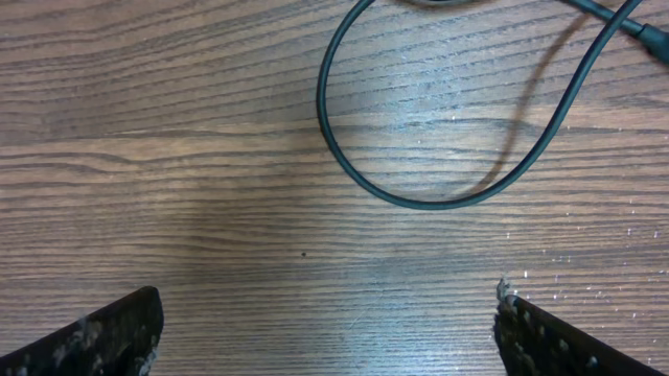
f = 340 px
depth to the point at (226, 237) (mm) = 175
the point at (537, 21) z distance from camera (mm) = 154
depth at the point at (646, 72) (mm) = 155
the point at (50, 196) distance to camera (mm) = 176
the point at (36, 68) distance from lens (mm) = 167
the point at (386, 344) distance from lens (mm) = 179
Distance (the point at (646, 72), the point at (226, 237)) (mm) = 215
